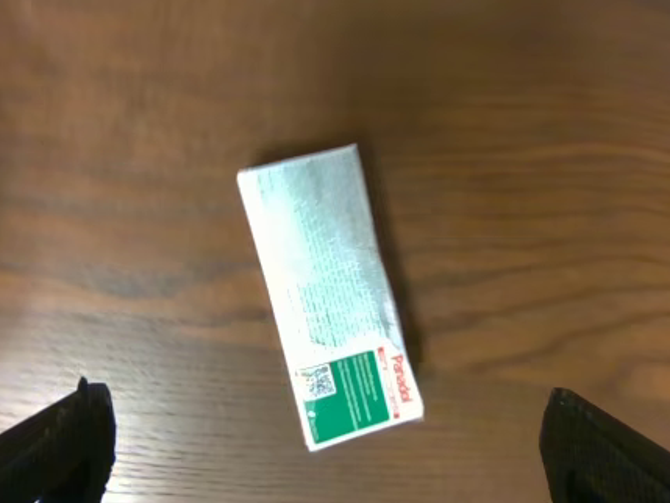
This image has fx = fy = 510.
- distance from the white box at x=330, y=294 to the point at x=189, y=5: 14.4 cm.
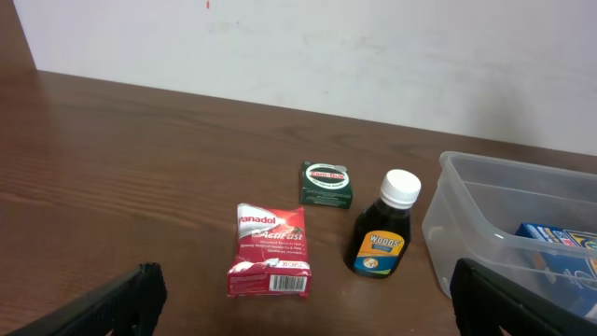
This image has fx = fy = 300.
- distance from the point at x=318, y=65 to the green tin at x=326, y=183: 27.9 cm.
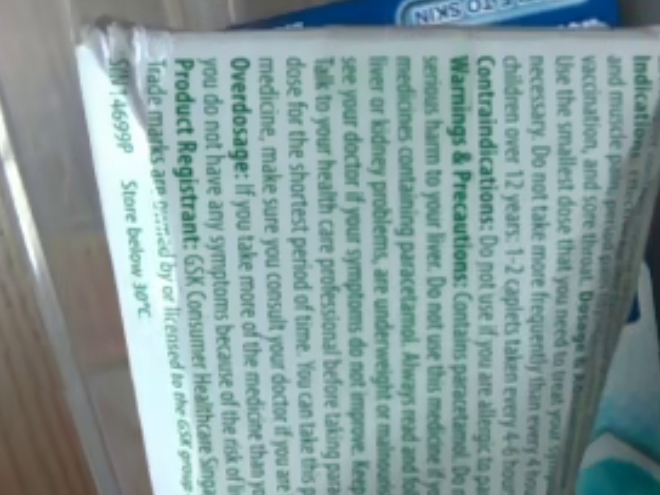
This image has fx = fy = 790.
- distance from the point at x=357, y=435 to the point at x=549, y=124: 3.5 cm.
